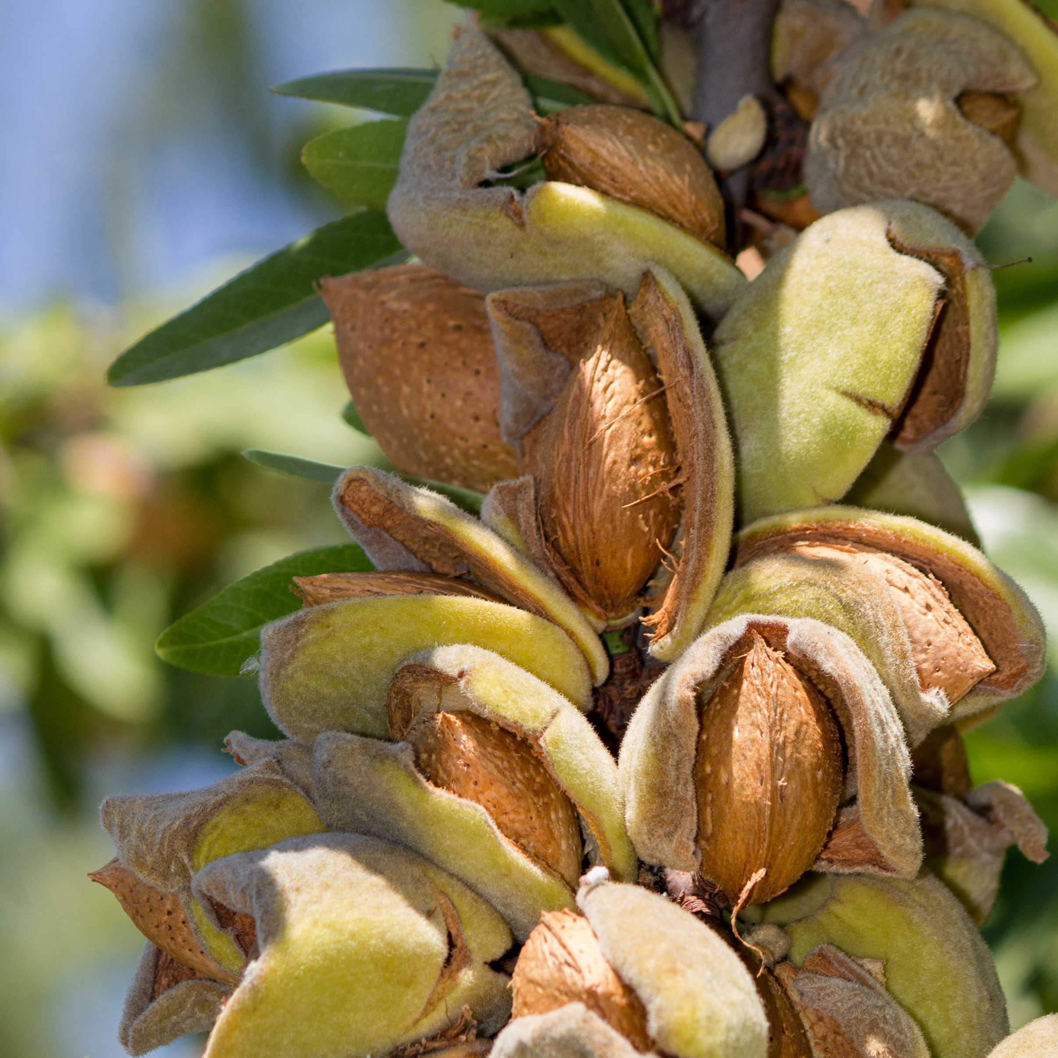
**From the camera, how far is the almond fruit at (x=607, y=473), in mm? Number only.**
304

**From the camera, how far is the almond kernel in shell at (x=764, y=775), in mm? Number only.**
288

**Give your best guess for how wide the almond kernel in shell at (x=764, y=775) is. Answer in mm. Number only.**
15

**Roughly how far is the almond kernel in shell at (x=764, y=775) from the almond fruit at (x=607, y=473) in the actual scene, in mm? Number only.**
40

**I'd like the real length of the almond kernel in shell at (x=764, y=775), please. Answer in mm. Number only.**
27

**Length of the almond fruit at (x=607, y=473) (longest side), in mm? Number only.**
36

